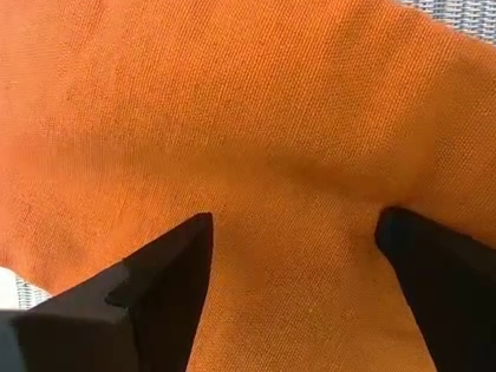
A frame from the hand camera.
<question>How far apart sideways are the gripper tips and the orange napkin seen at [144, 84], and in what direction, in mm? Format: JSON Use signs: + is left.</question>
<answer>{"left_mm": 47}</answer>
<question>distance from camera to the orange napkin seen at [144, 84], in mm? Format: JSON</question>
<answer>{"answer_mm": 113}</answer>
